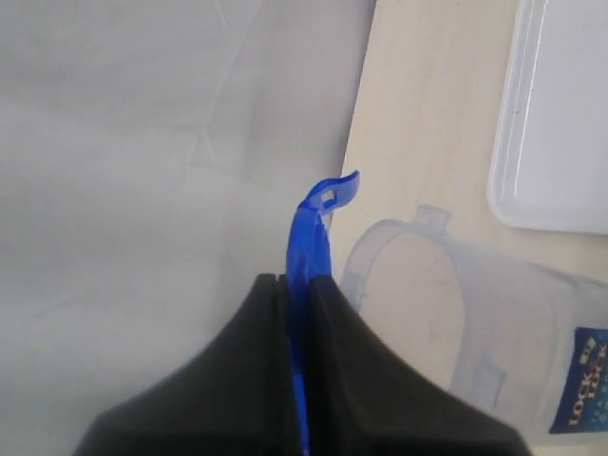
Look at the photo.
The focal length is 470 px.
Input: Estimate depth: the spot at pixel 123,234. Answer in m.
Output: 0.505 m
Input: Estimate depth: the spot at pixel 72,356. Answer in m.
Output: 0.489 m
Input: Estimate depth: the spot at pixel 178,134. Answer in m.
Output: 0.525 m
Input: Estimate depth: the spot at pixel 455,175. Answer in m.
Output: 0.400 m
Input: Estimate depth: the spot at pixel 509,241. Answer in m.
Output: 0.334 m
Input: Estimate depth: the spot at pixel 458,46. Answer in m.
Output: 0.432 m
Input: What depth does the camera see the spot at pixel 238,131 at? Answer in m.
Output: 0.550 m
